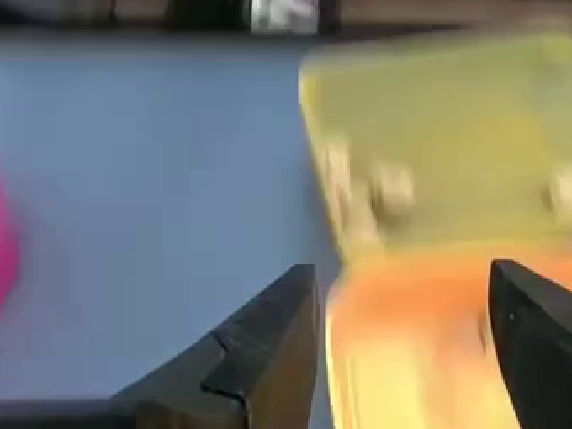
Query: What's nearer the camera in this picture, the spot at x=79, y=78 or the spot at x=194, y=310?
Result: spot at x=194, y=310
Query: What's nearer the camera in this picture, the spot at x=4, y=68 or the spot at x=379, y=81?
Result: spot at x=379, y=81
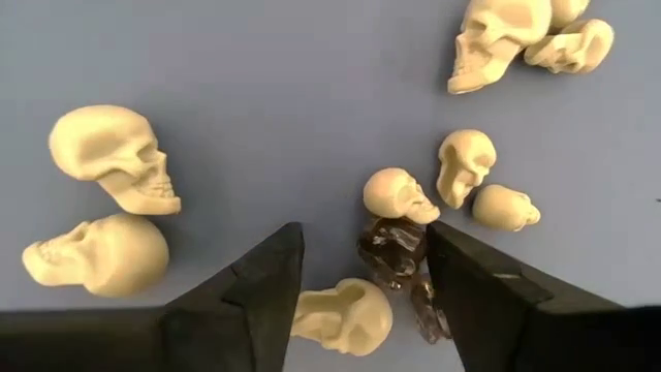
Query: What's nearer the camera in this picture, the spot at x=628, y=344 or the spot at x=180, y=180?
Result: spot at x=628, y=344
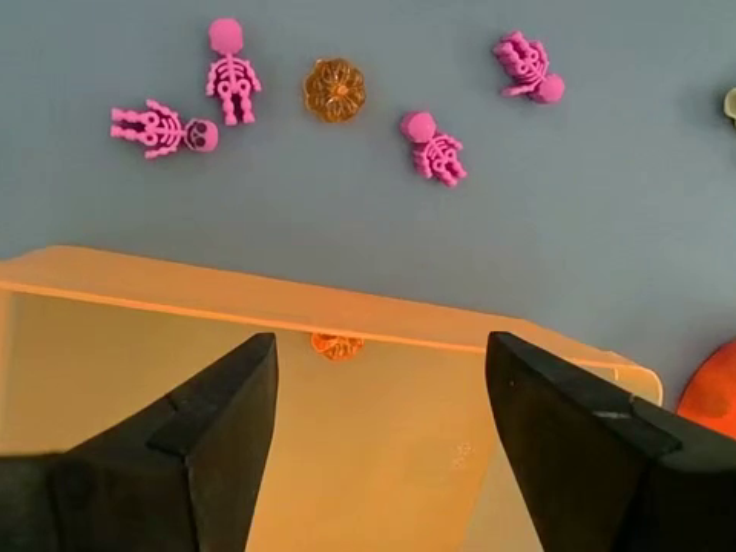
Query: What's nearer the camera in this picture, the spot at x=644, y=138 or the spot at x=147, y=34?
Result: spot at x=147, y=34
